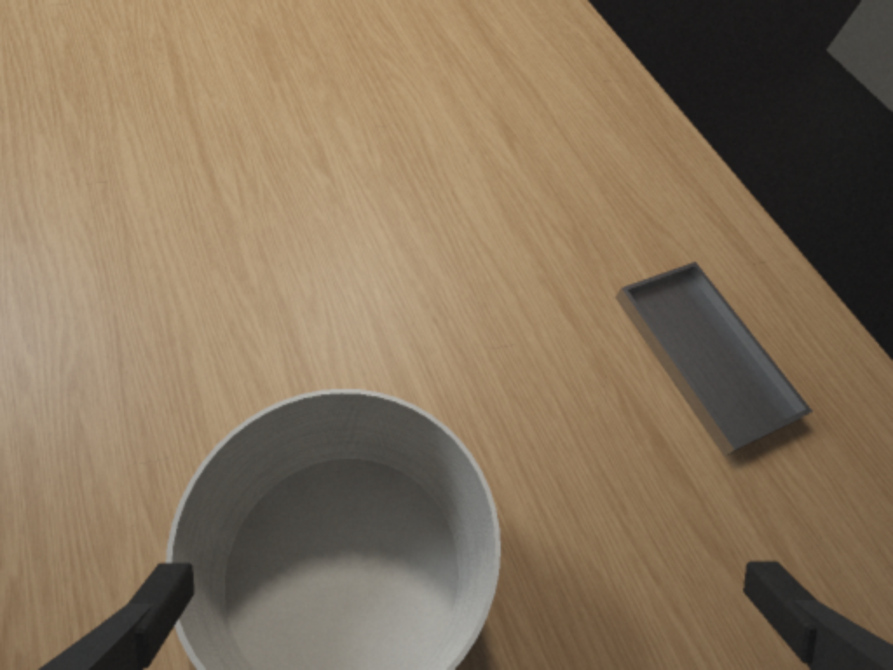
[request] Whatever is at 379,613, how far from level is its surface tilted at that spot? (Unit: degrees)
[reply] 0
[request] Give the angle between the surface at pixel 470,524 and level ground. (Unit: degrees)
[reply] 85
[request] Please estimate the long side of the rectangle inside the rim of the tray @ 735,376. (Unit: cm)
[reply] 11
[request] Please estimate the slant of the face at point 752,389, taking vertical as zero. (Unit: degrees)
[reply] 90
